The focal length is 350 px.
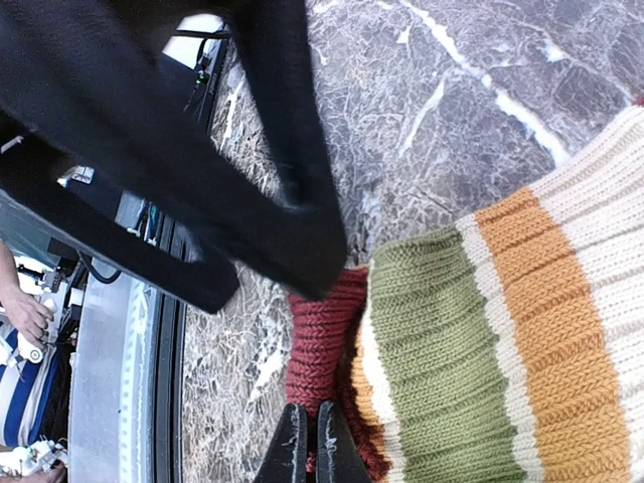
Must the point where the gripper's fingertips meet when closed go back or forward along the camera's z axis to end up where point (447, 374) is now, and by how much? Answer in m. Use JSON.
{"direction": "back", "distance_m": 0.023}

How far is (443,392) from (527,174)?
0.197 feet

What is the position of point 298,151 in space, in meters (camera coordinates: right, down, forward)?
(-0.003, -0.017, 0.062)

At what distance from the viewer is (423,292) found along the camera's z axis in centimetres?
8.1

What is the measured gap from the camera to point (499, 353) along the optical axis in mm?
62

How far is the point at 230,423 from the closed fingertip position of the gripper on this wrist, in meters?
0.06

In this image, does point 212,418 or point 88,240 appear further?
point 212,418

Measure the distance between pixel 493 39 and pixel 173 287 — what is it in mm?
132

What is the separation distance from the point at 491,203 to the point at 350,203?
5.3 cm

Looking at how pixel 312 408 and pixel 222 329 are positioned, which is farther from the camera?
pixel 222 329

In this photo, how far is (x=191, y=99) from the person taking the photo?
0.979 feet

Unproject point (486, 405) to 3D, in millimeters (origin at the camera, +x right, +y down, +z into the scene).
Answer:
(36, 34, 60)

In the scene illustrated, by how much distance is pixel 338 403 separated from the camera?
9.0 centimetres

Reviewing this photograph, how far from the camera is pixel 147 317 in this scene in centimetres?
23.7

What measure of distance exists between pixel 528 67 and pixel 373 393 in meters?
0.11

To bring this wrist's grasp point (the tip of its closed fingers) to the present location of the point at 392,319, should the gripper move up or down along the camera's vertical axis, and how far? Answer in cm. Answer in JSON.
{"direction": "up", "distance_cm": 3.3}

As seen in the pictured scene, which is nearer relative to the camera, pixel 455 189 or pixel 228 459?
pixel 455 189

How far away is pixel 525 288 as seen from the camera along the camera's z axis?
2.40 inches

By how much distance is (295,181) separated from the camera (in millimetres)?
64

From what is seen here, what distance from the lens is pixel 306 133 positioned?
0.204 feet

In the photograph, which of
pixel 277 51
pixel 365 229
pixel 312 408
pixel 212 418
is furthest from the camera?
pixel 212 418

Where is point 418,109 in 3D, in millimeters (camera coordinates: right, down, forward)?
(38, -48, 114)

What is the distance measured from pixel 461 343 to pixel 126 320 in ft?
0.99

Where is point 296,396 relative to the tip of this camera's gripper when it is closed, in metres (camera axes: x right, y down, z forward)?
(-0.005, -0.009, -0.005)

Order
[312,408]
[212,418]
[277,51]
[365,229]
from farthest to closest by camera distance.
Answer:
1. [212,418]
2. [365,229]
3. [312,408]
4. [277,51]

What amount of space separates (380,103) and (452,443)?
12.1 centimetres

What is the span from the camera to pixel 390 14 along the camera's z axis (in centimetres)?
14.4
